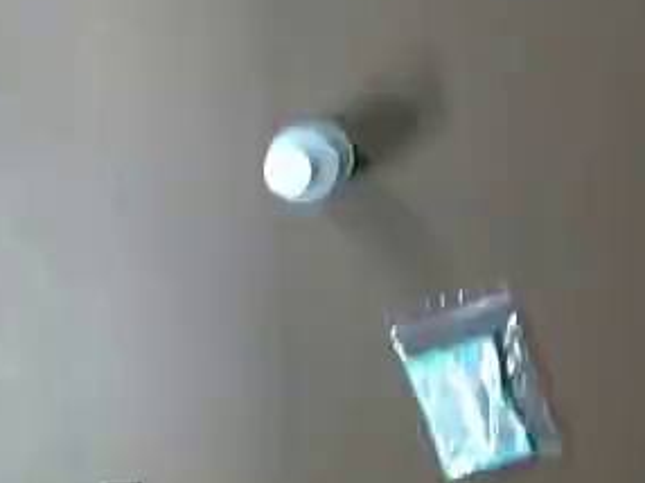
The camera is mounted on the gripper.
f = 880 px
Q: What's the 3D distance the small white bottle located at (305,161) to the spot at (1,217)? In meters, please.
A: 0.266 metres
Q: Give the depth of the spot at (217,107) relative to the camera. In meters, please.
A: 0.615 metres
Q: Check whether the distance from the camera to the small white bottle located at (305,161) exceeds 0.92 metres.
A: Nope
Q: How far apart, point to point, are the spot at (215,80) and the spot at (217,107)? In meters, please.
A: 0.019 metres
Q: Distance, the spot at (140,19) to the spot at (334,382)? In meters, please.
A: 0.286 metres
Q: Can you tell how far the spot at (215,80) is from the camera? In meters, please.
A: 0.612 metres
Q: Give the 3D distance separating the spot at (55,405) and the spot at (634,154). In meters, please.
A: 0.452 metres
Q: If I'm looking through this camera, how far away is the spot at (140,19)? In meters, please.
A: 0.616 metres
